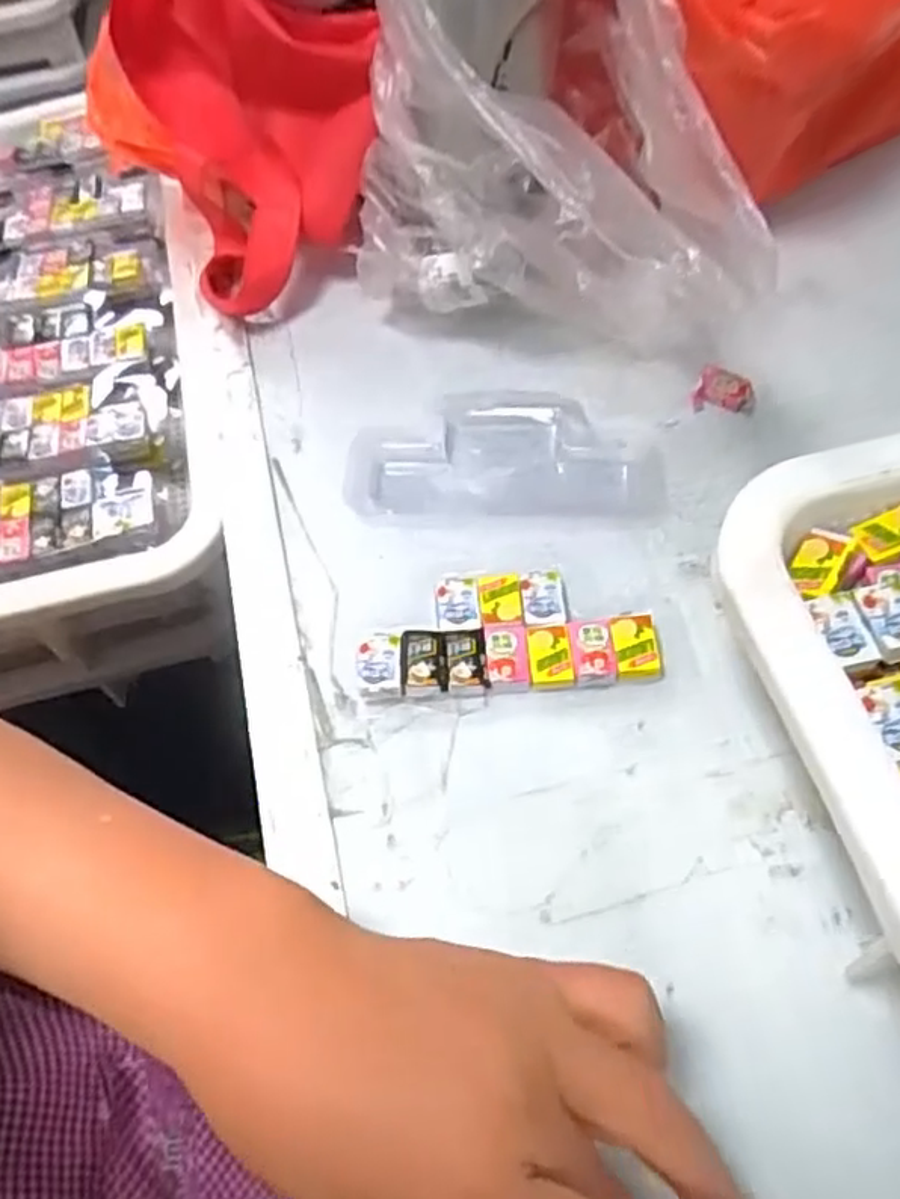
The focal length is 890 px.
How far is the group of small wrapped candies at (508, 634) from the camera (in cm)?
35.9
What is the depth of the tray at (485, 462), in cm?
40.7
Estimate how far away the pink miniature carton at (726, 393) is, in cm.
41.8
